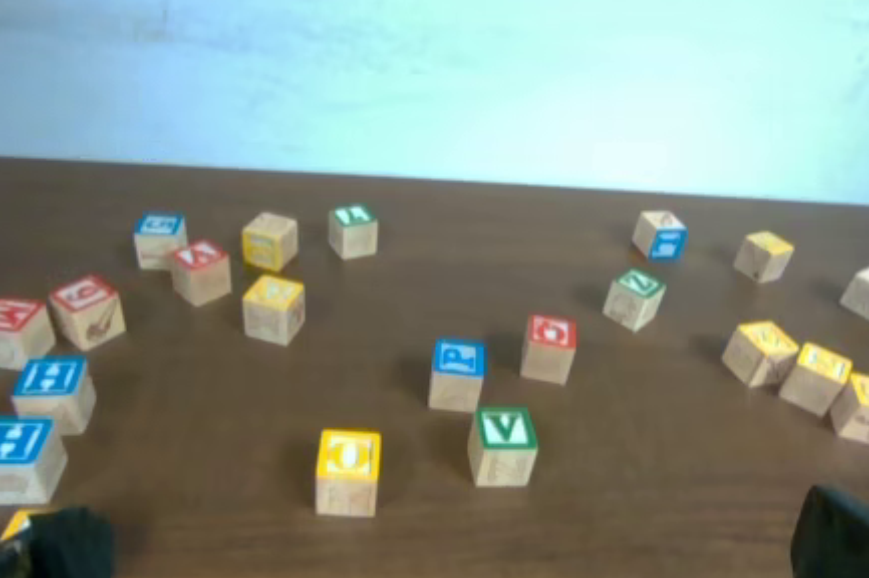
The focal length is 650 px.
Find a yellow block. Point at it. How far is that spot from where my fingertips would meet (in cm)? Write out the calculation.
Where the fingertips would meet: pixel (426, 538), depth ≈ 9.5 cm
Yellow block: pixel (348, 460), depth ≈ 33.0 cm
Forward = object depth − fingertip depth = 33.0 − 9.5 = 23.5 cm
Right of the fingertips ≈ -4.2 cm
Down from the fingertips ≈ 4.3 cm
Distance = √(forward² + right² + down²) = √(23.5² + (-4.2)² + 4.3²) = 24.3 cm
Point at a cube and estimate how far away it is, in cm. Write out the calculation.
Pixel: (500, 438)
Opposite edges: (502, 408), (502, 486)
Apparent size = 486 − 408 = 78 px
Real size ≈ 4.3 cm
Depth = focal length × real size / apparent size = 650 × 4.3 / 78 = 35.8 cm
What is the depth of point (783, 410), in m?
0.44
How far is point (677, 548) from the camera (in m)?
0.34
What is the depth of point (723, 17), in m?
0.60
